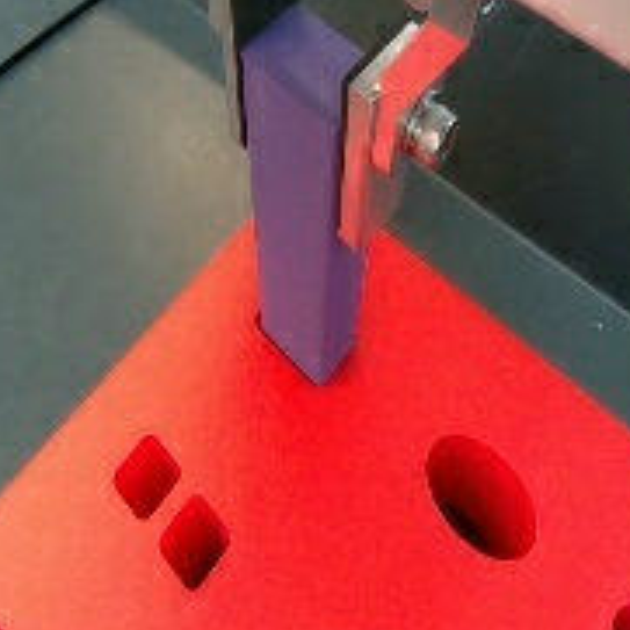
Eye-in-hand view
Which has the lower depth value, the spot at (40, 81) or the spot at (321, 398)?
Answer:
The spot at (321, 398).
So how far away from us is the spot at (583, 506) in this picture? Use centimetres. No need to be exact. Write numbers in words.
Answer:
Eighteen centimetres.
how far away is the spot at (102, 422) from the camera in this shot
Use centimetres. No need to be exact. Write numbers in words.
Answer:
Nineteen centimetres.
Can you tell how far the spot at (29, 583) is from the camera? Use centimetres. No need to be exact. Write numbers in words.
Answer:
Seventeen centimetres.
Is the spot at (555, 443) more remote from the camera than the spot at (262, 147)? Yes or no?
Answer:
Yes.
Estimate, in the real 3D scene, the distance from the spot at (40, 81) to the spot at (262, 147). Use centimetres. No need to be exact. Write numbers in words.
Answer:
Twenty-eight centimetres.
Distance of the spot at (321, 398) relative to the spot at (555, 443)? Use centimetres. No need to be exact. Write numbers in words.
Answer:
Eight centimetres.
